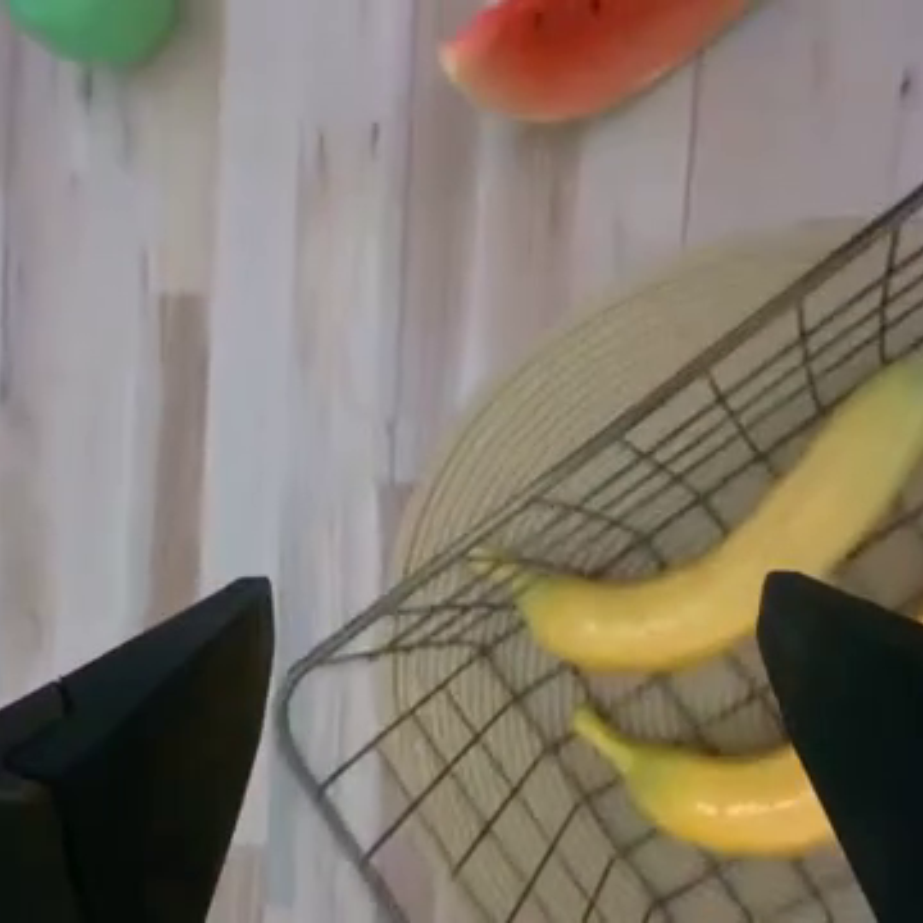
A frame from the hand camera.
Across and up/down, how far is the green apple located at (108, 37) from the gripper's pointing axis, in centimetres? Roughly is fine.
16 cm left and 11 cm up

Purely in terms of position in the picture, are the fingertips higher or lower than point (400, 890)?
higher

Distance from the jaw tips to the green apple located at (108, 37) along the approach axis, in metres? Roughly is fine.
0.32 m

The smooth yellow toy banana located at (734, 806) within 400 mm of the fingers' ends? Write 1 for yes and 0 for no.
1

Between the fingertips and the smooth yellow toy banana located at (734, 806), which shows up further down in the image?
the smooth yellow toy banana located at (734, 806)

